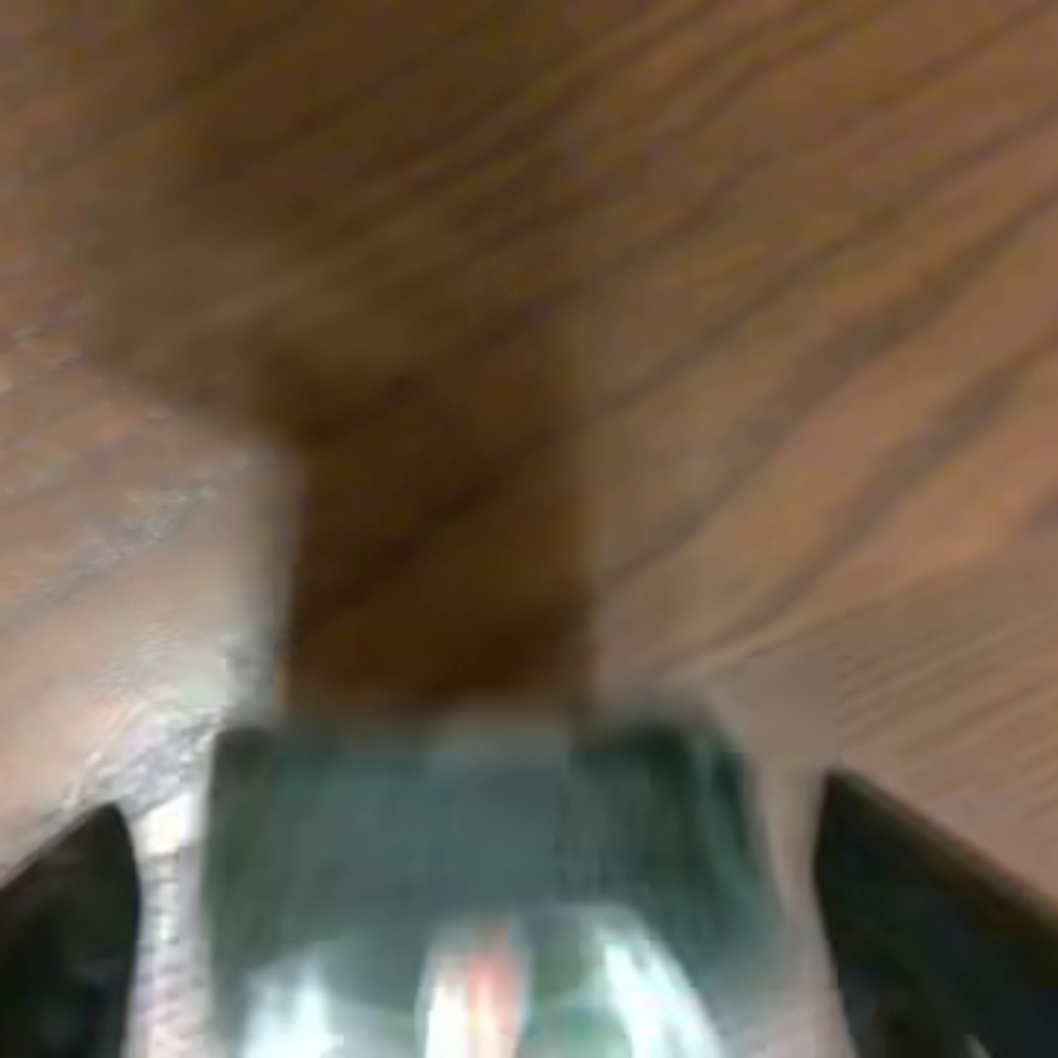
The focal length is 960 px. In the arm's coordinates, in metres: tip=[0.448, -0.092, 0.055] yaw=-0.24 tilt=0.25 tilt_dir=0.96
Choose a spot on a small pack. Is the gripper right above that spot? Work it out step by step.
Small pack: pixel (477, 839)
Spot straight below the gripper: (418, 658)
Gap right in the picture ≈ 0.009 m
Gap up in the picture ≈ -0.024 m
Picture right, in the arm's axes = (cos(yaw), sin(yaw)) = (cos(-0.24), sin(-0.24)) = (0.971, -0.238)
Picture up, in the arm's axes = (-sin(yaw), cos(yaw)) = (0.238, 0.971)
Move = gap right × picture right + gap up × picture up = 0.009 × (0.971, -0.238) + (-0.024) × (0.238, 0.971) = (0.003, -0.025) m
New position = tip + move = (0.448, -0.092) + (0.003, -0.025) = (0.451, -0.117) m
Length of the move = √(0.003² + (-0.025)²) = 0.025 m
Lined up (within 0.02 m)? 0.025 ≥ 0.02, so no
